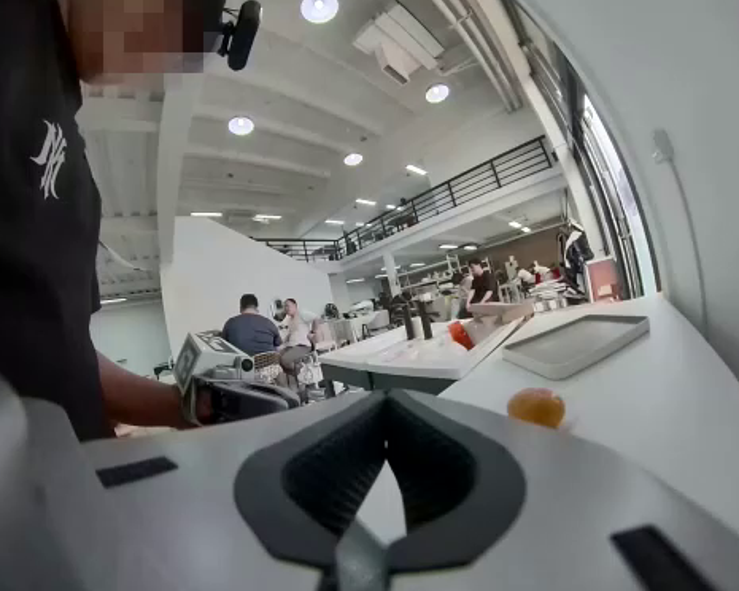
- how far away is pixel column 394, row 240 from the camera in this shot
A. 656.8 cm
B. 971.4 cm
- A
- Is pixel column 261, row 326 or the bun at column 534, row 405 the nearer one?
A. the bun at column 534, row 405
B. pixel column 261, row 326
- A
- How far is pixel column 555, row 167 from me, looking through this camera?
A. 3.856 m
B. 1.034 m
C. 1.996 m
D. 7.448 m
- A
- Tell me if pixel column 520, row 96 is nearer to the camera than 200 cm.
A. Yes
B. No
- B
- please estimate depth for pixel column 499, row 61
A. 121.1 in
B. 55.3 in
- A
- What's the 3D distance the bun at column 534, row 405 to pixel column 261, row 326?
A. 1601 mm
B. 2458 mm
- B
